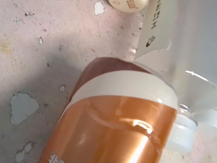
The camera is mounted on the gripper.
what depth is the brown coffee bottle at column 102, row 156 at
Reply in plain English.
Close to 93 millimetres.

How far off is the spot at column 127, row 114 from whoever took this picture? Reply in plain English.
The spot at column 127, row 114 sits about 98 millimetres away.

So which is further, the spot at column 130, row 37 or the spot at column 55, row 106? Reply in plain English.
The spot at column 130, row 37 is further.

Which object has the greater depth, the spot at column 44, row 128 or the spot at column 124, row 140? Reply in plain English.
The spot at column 44, row 128 is farther.

